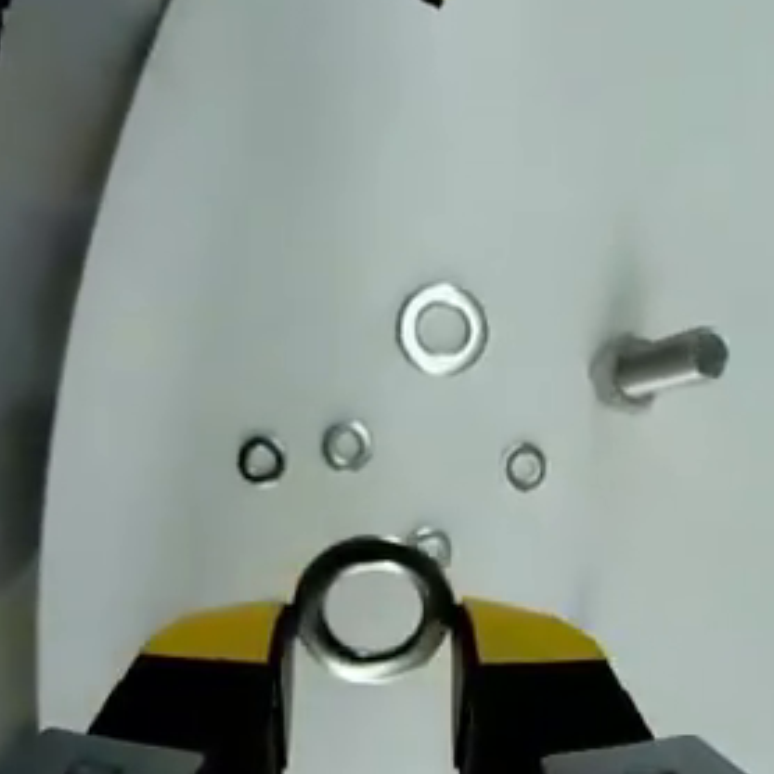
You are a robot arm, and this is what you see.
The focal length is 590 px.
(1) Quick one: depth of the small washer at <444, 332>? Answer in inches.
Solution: 9.2 in
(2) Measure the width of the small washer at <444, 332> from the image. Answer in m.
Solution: 0.036 m
